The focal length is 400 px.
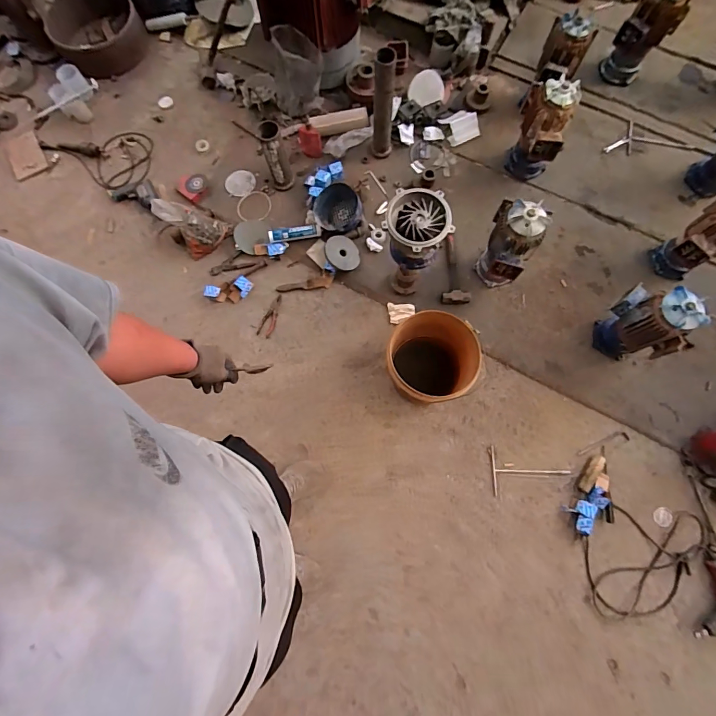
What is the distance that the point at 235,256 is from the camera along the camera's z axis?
1.784m

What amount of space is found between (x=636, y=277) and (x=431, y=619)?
160.3cm

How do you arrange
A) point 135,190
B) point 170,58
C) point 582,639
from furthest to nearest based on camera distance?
point 170,58 > point 135,190 > point 582,639

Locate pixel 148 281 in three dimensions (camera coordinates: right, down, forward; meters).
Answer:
(-0.916, -0.334, 1.765)

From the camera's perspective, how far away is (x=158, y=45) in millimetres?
2173

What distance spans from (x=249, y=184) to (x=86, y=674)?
195.1cm

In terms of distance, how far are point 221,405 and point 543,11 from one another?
2529mm

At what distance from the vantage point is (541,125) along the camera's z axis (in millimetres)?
1542

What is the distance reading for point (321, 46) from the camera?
1.691 metres

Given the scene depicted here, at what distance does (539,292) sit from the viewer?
1.737 meters

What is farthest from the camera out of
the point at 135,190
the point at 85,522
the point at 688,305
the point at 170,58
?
the point at 170,58

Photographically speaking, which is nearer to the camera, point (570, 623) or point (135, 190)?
point (570, 623)

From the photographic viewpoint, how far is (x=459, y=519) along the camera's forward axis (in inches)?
60.12

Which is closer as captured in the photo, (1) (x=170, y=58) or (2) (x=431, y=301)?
(2) (x=431, y=301)

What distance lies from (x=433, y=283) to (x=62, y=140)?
1.989 meters

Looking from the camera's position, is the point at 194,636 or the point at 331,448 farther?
the point at 331,448

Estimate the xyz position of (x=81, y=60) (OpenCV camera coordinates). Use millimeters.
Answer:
(-1448, -1557, 2109)

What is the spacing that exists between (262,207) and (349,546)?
1485mm

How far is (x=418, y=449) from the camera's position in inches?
62.08

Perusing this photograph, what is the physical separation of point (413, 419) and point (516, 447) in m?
0.416

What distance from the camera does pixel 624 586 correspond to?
1.504 m

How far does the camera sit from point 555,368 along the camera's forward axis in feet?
5.411

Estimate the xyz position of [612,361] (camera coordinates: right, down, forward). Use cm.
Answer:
(103.4, 1.4, 163.8)
